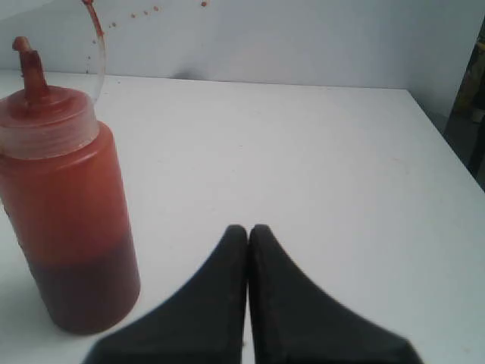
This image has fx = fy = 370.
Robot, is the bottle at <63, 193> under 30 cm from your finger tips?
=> Yes
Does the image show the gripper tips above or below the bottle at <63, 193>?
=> Below
